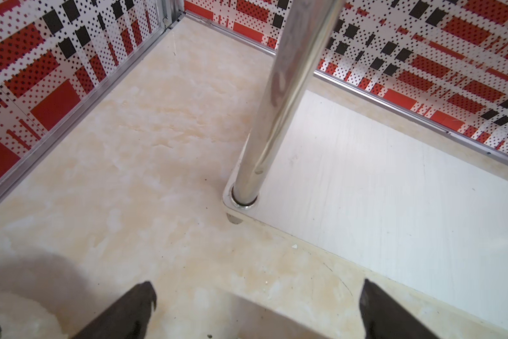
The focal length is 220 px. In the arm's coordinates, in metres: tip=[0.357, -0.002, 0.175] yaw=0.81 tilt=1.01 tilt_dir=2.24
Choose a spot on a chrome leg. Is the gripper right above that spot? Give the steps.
Chrome leg: at (318, 2)
Going straight down, the gripper lands at: (220, 300)
Offset right in the image ≈ 0.005 m
Offset up in the image ≈ 0.073 m
Image right, in the arm's axes = (cos(yaw), sin(yaw)) = (cos(0.81), sin(0.81)) = (0.689, 0.724)
Image up, in the arm's axes = (-sin(yaw), cos(yaw)) = (-0.724, 0.689)
Move = offset right * image right + offset up * image up = 0.005 * (0.689, 0.724) + 0.073 * (-0.724, 0.689) = (-0.049, 0.054) m
Target = tip + move = (0.357, -0.002) + (-0.049, 0.054) = (0.308, 0.052) m
Length of the move = sqrt((-0.049)^2 + 0.054^2) = 0.073 m
Lined up (within 0.02 m)? 0.073 >= 0.02, so no
